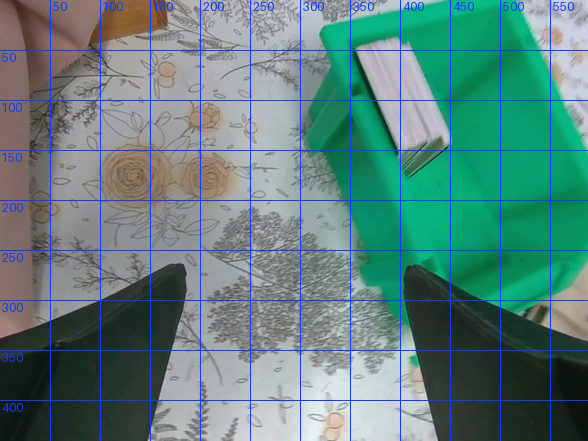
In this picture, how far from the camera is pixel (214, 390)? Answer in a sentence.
From the viewpoint of this photo, pixel (214, 390) is 22.3cm away.
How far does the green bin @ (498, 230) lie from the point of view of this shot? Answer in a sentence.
Seen from the camera, the green bin @ (498, 230) lies at a depth of 27.2cm.
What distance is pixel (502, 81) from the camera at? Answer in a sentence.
Pixel (502, 81) lies at roughly 23.2cm from the camera.
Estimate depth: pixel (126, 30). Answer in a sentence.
Looking through the camera, pixel (126, 30) is about 24.4cm away.
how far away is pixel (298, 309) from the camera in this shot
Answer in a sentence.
Pixel (298, 309) is at a depth of 24.0cm.
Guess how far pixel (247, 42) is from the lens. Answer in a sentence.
Pixel (247, 42) has a depth from the camera of 26.5cm.
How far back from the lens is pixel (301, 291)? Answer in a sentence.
In this image, the depth of pixel (301, 291) is roughly 24.3cm.
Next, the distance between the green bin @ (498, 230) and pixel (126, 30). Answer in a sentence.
The direct distance between the green bin @ (498, 230) and pixel (126, 30) works out to 27.7cm.
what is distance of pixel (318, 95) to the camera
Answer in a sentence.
Along the camera's viewing axis, pixel (318, 95) is 23.5cm out.
